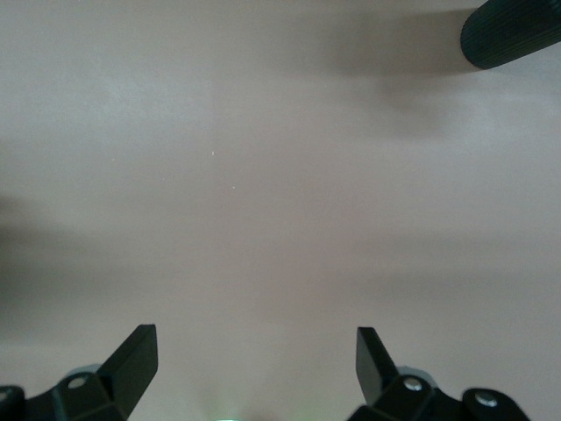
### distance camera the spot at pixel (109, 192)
Around 59.5 centimetres.

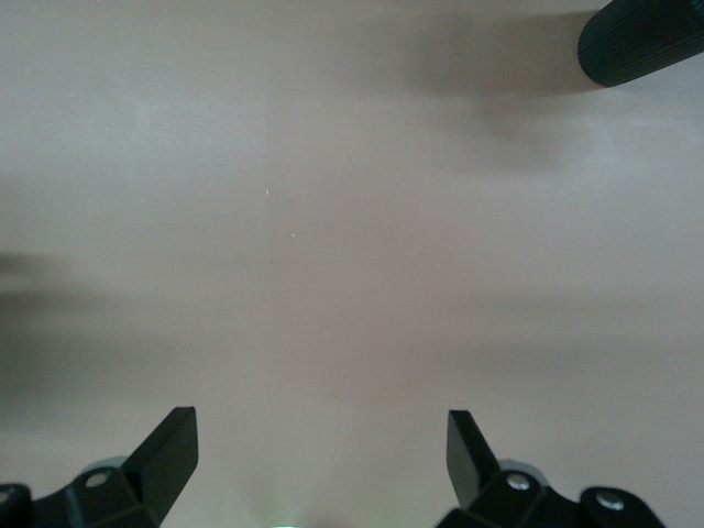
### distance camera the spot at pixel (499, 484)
Around 10.4 centimetres.

